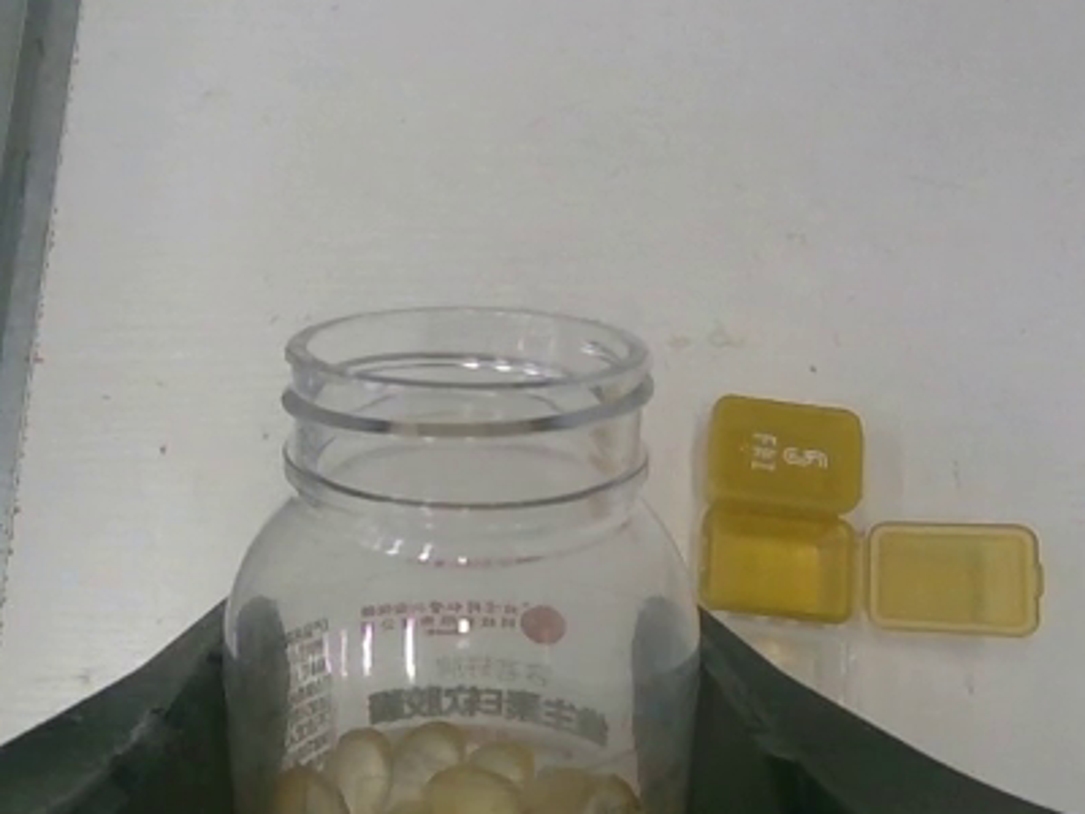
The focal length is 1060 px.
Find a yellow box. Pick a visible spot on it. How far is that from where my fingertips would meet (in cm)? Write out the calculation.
Where the fingertips would meet: pixel (463, 613), depth ~ 14.9 cm
Yellow box: pixel (779, 454), depth ~ 27.7 cm
Forward = object depth - fingertip depth = 27.7 - 14.9 = 12.8 cm
Right of the fingertips ~ 8.2 cm
Down from the fingertips ~ -2.6 cm
Straight-line distance = sqrt(forward**2 + right**2 + down**2) = sqrt(12.8**2 + 8.2**2 + (-2.6)**2) = 15.4 cm
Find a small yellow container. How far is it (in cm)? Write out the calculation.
Position in the image: (937, 576)
Edges: (869, 580), (1040, 580)
Apparent size = 1040 - 869 = 171 px
True size ~ 4.2 cm
Distance = focal length * true size / apparent size = 1060 * 4.2 / 171 = 26.0 cm
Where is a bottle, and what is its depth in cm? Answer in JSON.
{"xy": [465, 622], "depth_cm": 9.4}
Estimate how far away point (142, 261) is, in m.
0.315
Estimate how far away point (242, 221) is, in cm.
31.9
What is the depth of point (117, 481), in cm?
29.6
